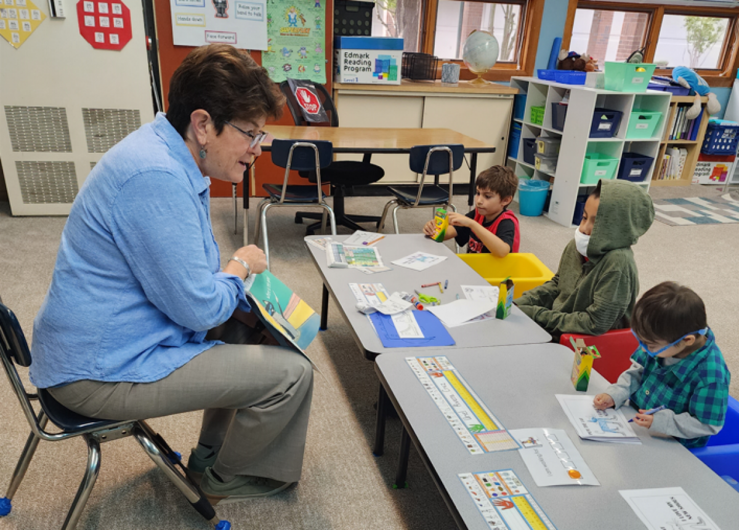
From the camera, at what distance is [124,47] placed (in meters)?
3.90

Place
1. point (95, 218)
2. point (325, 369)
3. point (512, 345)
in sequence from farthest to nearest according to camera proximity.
point (325, 369) → point (512, 345) → point (95, 218)

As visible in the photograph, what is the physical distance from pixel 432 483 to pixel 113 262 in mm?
1176

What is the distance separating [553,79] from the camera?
4914 millimetres

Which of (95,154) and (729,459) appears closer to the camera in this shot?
(729,459)

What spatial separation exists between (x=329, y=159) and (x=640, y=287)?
198 cm

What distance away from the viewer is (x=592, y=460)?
1265 millimetres

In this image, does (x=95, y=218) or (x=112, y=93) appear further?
(x=112, y=93)

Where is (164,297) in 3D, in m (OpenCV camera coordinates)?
(-0.45, 0.07, 1.27)

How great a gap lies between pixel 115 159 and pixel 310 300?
1.87 m

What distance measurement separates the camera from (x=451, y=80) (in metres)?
5.23

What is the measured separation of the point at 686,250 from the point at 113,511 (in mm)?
3954

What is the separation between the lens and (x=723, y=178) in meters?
5.98

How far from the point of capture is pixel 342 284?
82.0 inches

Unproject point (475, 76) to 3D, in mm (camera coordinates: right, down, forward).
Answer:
(1043, -1856, 5641)

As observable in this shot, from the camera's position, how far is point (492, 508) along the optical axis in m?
1.11

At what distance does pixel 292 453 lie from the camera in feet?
5.24

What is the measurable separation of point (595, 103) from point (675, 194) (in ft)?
6.39

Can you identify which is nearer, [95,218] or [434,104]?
[95,218]

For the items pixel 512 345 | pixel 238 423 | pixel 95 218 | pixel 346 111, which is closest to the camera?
pixel 95 218

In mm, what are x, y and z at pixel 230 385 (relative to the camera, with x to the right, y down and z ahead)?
(-335, 290, 1380)

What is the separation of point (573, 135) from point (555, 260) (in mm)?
1216

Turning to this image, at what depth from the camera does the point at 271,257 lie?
12.0 ft
